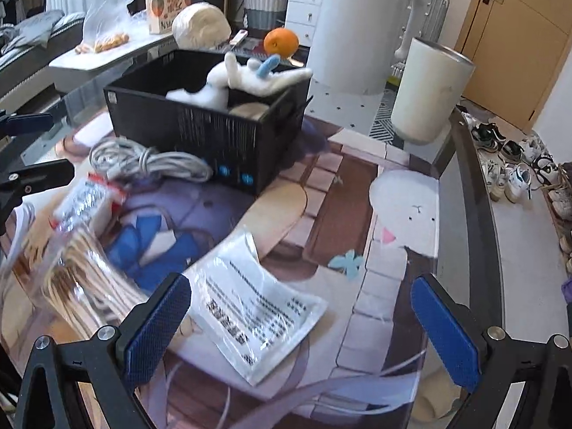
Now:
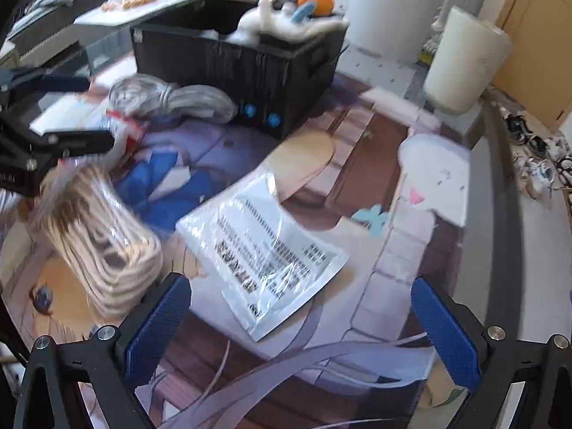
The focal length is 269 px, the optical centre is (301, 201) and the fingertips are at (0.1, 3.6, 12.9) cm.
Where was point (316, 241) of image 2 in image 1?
[297, 294]
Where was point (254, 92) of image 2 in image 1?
[227, 154]
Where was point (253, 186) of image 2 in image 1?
[234, 246]
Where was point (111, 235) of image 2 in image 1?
[109, 301]
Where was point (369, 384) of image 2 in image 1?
[359, 412]
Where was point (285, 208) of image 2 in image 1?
[266, 264]
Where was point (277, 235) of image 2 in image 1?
[260, 292]
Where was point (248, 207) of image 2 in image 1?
[232, 267]
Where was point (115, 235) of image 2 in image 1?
[113, 301]
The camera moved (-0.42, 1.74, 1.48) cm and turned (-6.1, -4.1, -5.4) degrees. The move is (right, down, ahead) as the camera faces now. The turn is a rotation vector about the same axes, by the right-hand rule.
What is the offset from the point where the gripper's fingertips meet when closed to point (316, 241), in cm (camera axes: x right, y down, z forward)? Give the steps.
In image 1: (297, 294)
Lens distortion: too large to triangulate
Depth by eye ≈ 14.8 cm
Right of the camera = (x - centre x) * depth / focal length = (316 - 301) * 14.8 / 269 = 0.8 cm
Down from the camera = (y - centre y) * depth / focal length = (241 - 201) * 14.8 / 269 = 2.2 cm
Offset = (right, down, depth) - fingertips = (0.8, 2.2, 14.8) - (0.1, 3.6, 12.9) = (0.7, -1.4, 1.9) cm
Is that point where the fingertips would close? no
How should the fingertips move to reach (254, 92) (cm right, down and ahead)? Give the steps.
In image 1: (227, 154)
Lens distortion: too large to triangulate
Depth by eye ≈ 18.2 cm
Right of the camera ≈ -3.4 cm
Down from the camera ≈ -8.0 cm
Offset = (right, down, depth) - fingertips = (-3.4, -8.0, 18.2) - (0.1, 3.6, 12.9) = (-3.5, -11.6, 5.3) cm
Is that point where the fingertips would close? no
